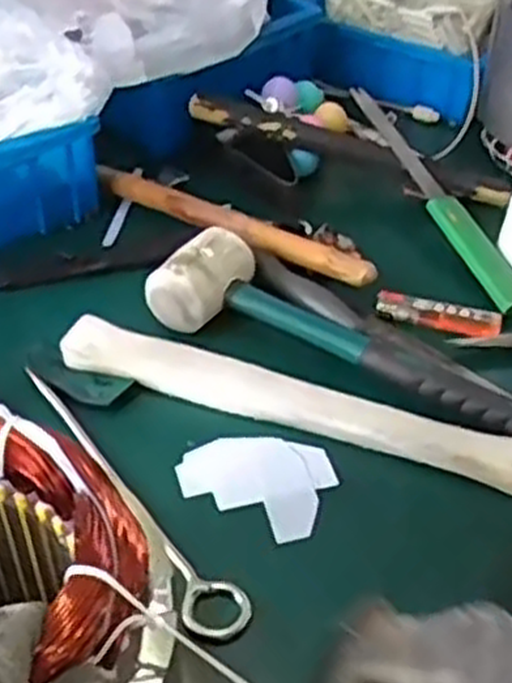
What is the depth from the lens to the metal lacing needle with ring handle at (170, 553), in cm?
48.8
